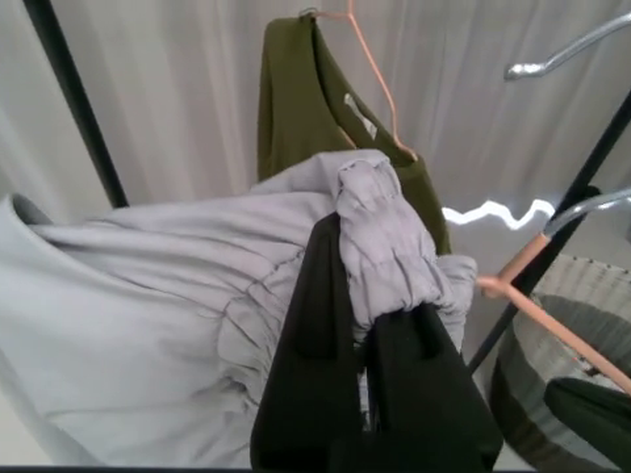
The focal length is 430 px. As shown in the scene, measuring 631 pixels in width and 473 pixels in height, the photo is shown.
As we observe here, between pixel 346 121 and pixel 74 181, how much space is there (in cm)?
109.8

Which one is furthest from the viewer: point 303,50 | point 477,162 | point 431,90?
point 477,162

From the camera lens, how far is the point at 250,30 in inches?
40.48

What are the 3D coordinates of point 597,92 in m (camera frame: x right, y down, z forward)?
(0.869, -0.444, 1.314)

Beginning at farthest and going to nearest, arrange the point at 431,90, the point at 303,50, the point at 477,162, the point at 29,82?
1. the point at 477,162
2. the point at 431,90
3. the point at 29,82
4. the point at 303,50

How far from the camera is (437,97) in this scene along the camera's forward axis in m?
1.252

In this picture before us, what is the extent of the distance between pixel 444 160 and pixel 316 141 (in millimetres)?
1010

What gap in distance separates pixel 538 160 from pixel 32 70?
1558 mm

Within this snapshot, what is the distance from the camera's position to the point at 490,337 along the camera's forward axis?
1.032 meters

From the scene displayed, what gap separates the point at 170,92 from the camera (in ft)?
3.683

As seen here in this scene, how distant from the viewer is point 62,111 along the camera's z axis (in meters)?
1.084

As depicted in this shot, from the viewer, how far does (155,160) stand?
4.197 feet

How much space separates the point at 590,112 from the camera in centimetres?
136.9

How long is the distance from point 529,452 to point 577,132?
1023mm

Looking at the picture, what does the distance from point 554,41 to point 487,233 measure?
2.260 feet

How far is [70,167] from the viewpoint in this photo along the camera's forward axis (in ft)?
4.027

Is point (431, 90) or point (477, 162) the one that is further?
point (477, 162)

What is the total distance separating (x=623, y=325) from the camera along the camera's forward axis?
3.442 ft

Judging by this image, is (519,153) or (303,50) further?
(519,153)

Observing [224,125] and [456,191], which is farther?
[456,191]

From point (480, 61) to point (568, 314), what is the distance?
0.725 meters

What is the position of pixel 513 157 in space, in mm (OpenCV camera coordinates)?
(686, -276, 1484)

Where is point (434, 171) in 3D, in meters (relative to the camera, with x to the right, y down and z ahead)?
(0.405, -0.222, 1.463)
